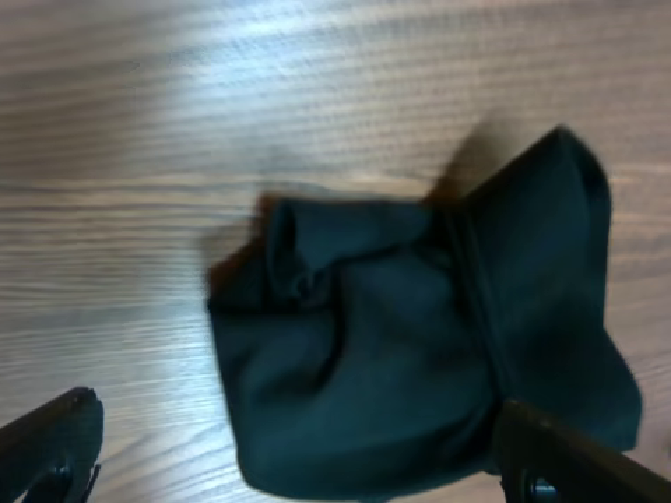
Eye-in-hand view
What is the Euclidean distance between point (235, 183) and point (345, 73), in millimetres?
roughly 81 mm

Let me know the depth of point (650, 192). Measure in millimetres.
roughly 337 mm

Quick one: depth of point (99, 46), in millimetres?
roughly 196 mm

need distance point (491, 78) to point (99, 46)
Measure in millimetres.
roughly 206 mm

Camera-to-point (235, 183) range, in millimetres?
roughly 239 mm

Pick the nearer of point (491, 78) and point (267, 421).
point (267, 421)

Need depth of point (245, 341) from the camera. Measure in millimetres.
roughly 228 mm

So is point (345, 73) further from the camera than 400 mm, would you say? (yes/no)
no

